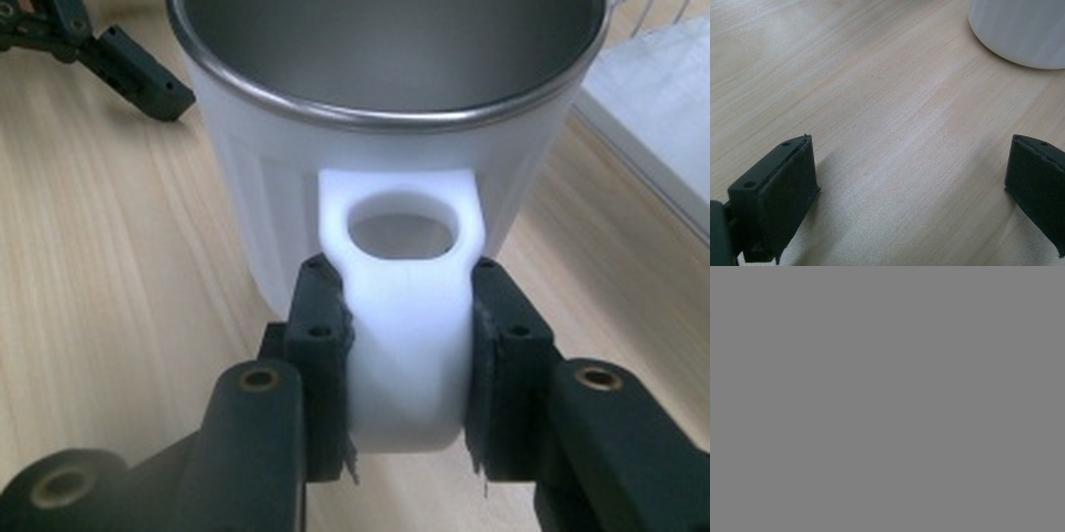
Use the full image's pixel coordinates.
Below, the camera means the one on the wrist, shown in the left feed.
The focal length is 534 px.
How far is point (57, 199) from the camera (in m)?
0.208
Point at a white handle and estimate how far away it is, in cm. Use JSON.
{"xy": [407, 325], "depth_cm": 7.5}
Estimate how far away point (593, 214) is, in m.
0.202
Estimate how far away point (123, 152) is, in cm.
22.2
